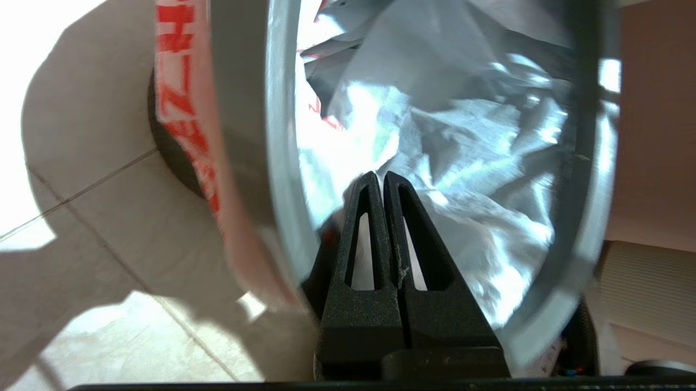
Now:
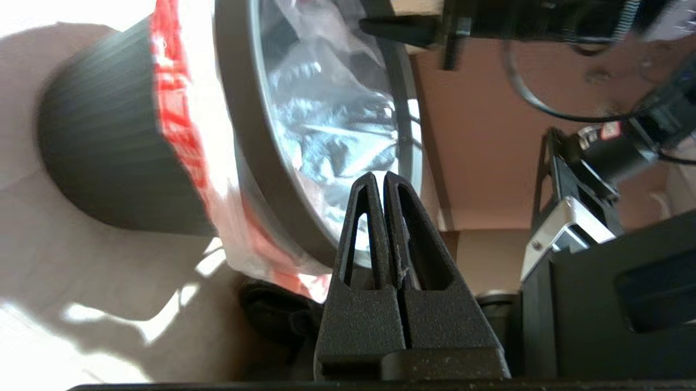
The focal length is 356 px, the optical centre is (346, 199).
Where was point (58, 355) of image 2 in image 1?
[170, 319]
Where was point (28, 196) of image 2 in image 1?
[154, 166]
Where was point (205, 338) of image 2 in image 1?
[303, 322]
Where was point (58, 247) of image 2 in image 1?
[176, 218]
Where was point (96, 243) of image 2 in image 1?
[209, 216]
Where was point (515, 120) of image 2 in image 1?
out of view
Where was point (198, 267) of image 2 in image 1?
hidden
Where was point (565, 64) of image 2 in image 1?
out of view
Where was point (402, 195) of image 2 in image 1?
on the gripper
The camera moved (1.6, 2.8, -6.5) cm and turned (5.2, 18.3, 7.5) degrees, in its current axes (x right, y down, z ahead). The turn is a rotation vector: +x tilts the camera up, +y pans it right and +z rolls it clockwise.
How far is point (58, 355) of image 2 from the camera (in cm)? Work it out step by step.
Same point in image 1: (170, 319)
Lens distortion: small
Corrected for the turn = (170, 319) rotated by (-5.2, -18.3, -7.5) degrees = (9, 431)
Parallax in y = 431 - 355 = 76 px
Pixels from centre = 431 - 199 = 232 px
Depth = (focal length × move down - pixels from centre × move ahead) / parallax = (356 × 2.8 - 232 × (-6.5)) / 76 = (996.8 - (-1508)) / 76 = 2504.8 / 76 = 33.0 cm
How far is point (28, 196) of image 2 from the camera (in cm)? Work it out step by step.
Same point in image 1: (154, 166)
Lens distortion: small
Corrected for the turn = (154, 166) rotated by (-5.2, -18.3, -7.5) degrees = (-32, 235)
Parallax in x = -32 - 28 = -60 px
Pixels from centre = -32 - 346 = -378 px
Depth = (focal length × move right - pixels from centre × move ahead) / parallax = (356 × 1.6 - (-378) × (-6.5)) / (-60) = (569.6 - 2457) / (-60) = -1887.4 / (-60) = 31.5 cm
